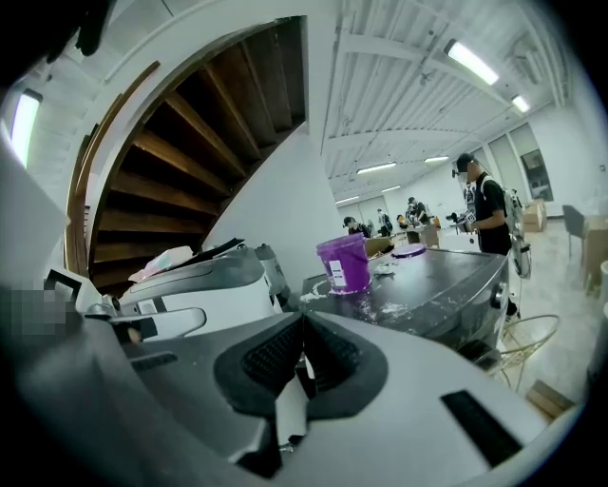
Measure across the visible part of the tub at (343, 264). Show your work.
Physical span ≈ 13.3 cm
Edge pixels: (325, 268), (368, 261)
Apparent span = √((368 − 325)² + (268 − 261)²) = 44 px
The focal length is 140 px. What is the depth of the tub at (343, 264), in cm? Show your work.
Depth = focal length × physical span / apparent span = 140 × 13.3 / 44 = 42.3 cm
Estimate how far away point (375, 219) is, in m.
4.166
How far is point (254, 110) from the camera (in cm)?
94.8
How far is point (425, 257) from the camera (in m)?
0.453
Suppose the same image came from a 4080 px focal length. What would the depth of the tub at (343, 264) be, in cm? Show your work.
Depth = focal length × physical span / apparent span = 4080 × 13.3 / 44 = 1233.3 cm
